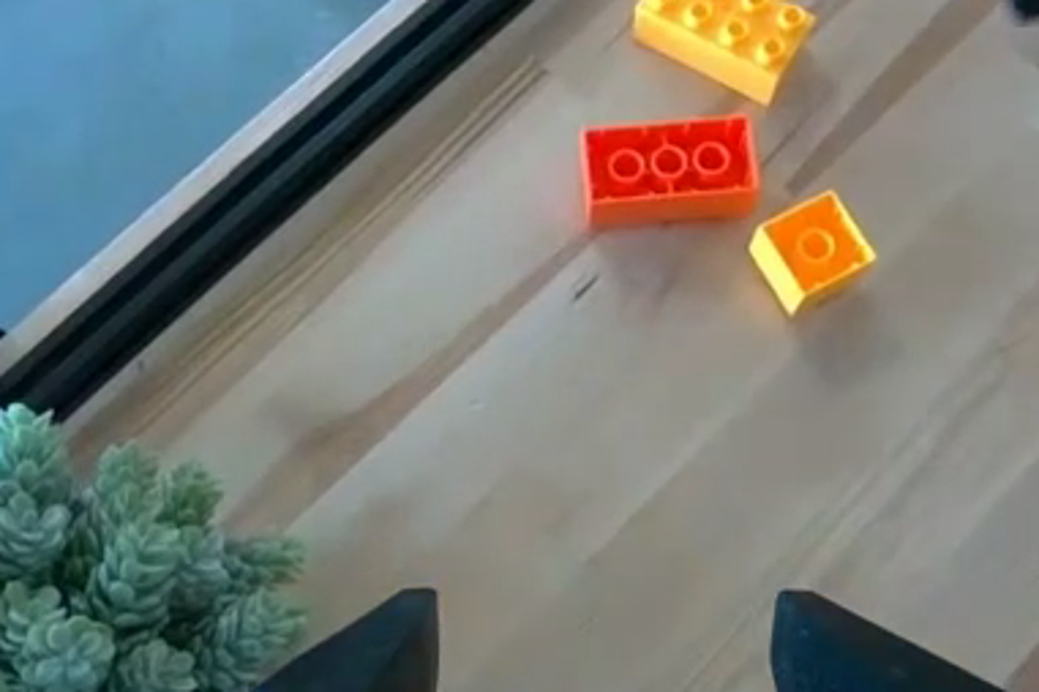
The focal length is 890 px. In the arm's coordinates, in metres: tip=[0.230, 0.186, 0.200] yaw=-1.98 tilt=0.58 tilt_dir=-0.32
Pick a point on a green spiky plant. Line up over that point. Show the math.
Green spiky plant: at (23, 625)
Spot straight below the gripper: (605, 670)
Offset right in the image ~ -0.135 m
Offset up in the image ~ 0.007 m
Image right, in the arm's axes = (cos(yaw), sin(yaw)) = (cos(-1.98), sin(-1.98)) = (-0.398, -0.917)
Image up, in the arm's axes = (-sin(yaw), cos(yaw)) = (0.917, -0.398)
Move = offset right * image right + offset up * image up = -0.135 * (-0.398, -0.917) + 0.007 * (0.917, -0.398) = (0.060, 0.121) m
Goal = tip + move = (0.230, 0.186) + (0.060, 0.121) = (0.290, 0.307) m
Distance to move = sqrt(0.060**2 + 0.121**2) = 0.135 m
Lined up before moving (within 0.02 m)? 0.135 >= 0.02, so no
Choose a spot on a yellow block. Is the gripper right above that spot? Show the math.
Yellow block: at (748, 53)
Spot straight below the gripper: (605, 670)
Offset right in the image ~ 0.060 m
Offset up in the image ~ 0.236 m
Image right, in the arm's axes = (cos(yaw), sin(yaw)) = (cos(-1.98), sin(-1.98)) = (-0.398, -0.917)
Image up, in the arm's axes = (-sin(yaw), cos(yaw)) = (0.917, -0.398)
Move = offset right * image right + offset up * image up = 0.060 * (-0.398, -0.917) + 0.236 * (0.917, -0.398) = (0.193, -0.149) m
Goal = tip + move = (0.230, 0.186) + (0.193, -0.149) = (0.423, 0.037) m
Distance to move = sqrt(0.193**2 + (-0.149)**2) = 0.244 m
Lined up (within 0.02 m)? 0.244 >= 0.02, so no
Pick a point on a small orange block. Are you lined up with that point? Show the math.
Small orange block: at (811, 246)
Spot straight below the gripper: (605, 670)
Offset right in the image ~ 0.080 m
Offset up in the image ~ 0.153 m
Image right, in the arm's axes = (cos(yaw), sin(yaw)) = (cos(-1.98), sin(-1.98)) = (-0.398, -0.917)
Image up, in the arm's axes = (-sin(yaw), cos(yaw)) = (0.917, -0.398)
Move = offset right * image right + offset up * image up = 0.080 * (-0.398, -0.917) + 0.153 * (0.917, -0.398) = (0.108, -0.134) m
Goal = tip + move = (0.230, 0.186) + (0.108, -0.134) = (0.338, 0.052) m
Distance to move = sqrt(0.108**2 + (-0.134)**2) = 0.172 m
Lined up (within 0.02 m)? 0.172 >= 0.02, so no
